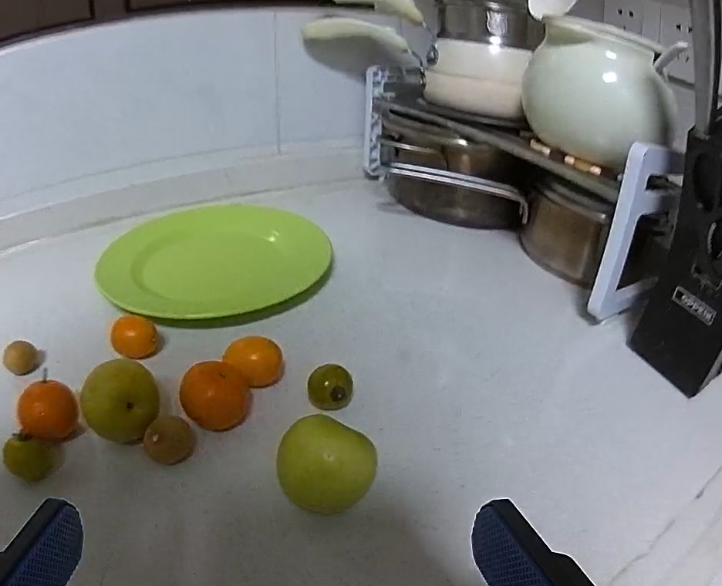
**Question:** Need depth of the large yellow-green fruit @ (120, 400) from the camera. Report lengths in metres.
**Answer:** 0.230 m

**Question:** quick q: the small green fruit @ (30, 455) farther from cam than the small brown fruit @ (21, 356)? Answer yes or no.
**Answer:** no

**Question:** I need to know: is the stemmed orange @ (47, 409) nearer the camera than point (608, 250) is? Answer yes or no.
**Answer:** yes

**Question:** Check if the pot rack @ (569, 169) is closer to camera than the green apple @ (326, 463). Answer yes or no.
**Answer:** no

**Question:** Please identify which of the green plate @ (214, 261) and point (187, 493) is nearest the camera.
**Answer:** point (187, 493)

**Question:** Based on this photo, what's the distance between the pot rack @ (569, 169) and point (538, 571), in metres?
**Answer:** 0.376 m

